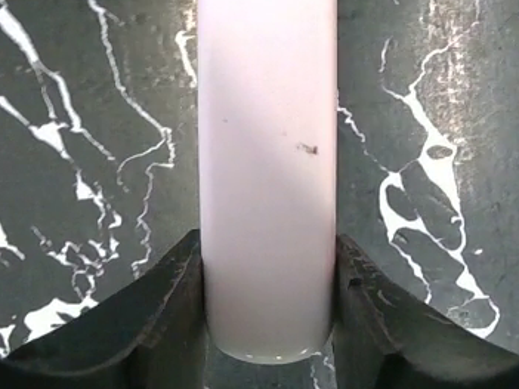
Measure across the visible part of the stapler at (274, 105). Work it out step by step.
Physical size ≈ 2.8 cm
Endpoints: (199, 106), (336, 105)
Size in pixels = √((336 - 199)² + (106 - 105)²) = 137 px
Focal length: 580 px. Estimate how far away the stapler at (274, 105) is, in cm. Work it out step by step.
Depth = focal length × physical size / size in pixels = 580 × 2.8 / 137 = 11.9 cm
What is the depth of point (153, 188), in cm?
18.0
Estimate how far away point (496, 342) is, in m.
0.20
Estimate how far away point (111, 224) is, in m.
0.19
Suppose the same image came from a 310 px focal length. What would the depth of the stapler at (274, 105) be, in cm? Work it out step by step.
Depth = focal length × physical size / size in pixels = 310 × 2.8 / 137 = 6.3 cm
